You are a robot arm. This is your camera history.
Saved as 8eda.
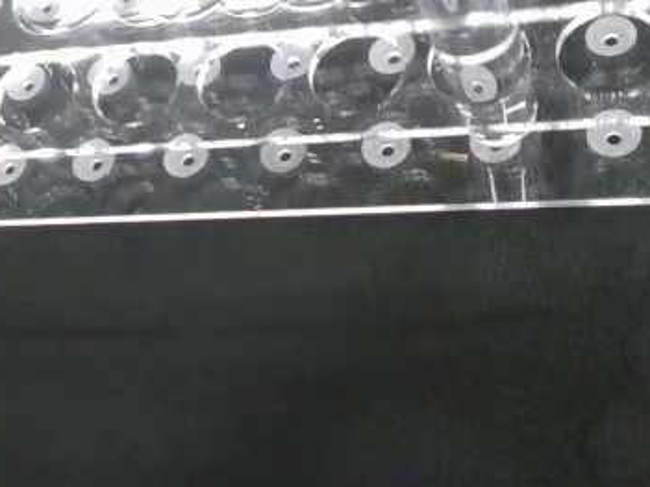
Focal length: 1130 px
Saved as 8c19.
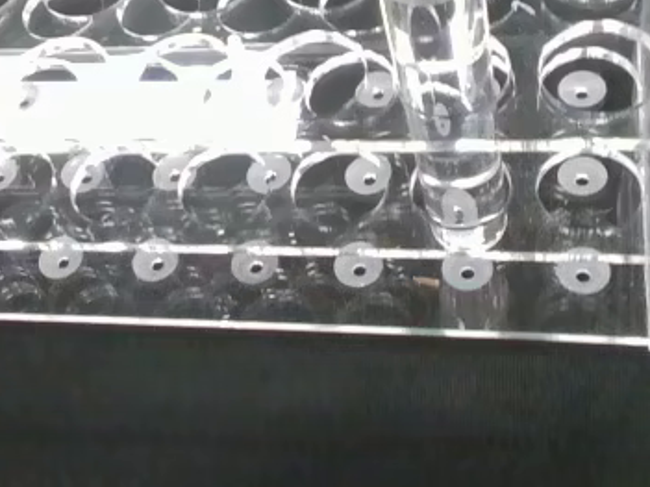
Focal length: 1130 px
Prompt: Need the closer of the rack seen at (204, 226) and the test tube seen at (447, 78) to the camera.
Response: test tube

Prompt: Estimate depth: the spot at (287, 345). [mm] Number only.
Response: 247

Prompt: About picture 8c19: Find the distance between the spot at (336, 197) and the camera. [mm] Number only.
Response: 247

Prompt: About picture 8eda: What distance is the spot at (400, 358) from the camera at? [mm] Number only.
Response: 231

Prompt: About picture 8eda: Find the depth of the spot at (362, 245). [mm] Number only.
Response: 245

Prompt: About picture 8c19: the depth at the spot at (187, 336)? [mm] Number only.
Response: 252

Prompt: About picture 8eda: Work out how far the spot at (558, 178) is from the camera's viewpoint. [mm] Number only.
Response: 241

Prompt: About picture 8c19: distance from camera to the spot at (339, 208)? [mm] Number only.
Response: 246

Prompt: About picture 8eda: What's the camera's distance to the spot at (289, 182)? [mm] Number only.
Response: 255

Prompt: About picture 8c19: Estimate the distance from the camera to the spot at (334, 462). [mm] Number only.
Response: 232

